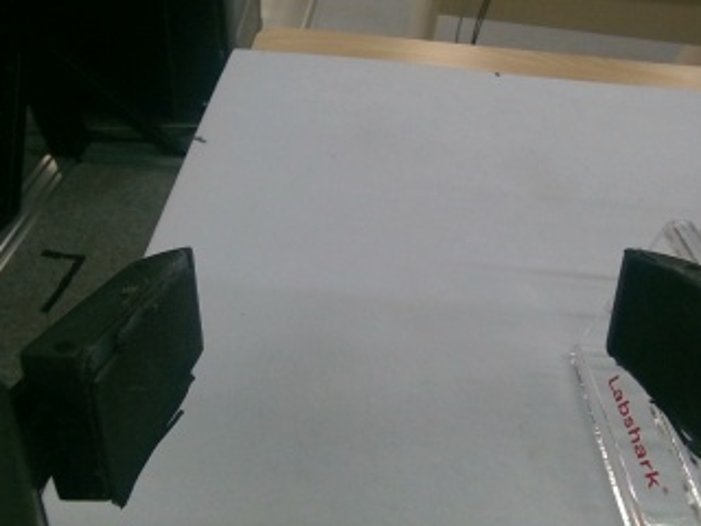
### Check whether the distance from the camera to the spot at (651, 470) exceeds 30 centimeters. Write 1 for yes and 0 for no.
0

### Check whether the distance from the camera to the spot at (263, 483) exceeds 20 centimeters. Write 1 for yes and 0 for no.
0

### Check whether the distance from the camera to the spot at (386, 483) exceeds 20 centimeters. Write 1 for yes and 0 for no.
0

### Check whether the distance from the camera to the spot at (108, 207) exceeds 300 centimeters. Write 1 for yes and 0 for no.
0

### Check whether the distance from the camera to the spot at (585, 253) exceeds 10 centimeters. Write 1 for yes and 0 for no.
1

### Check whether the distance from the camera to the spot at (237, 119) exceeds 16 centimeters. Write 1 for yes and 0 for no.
1

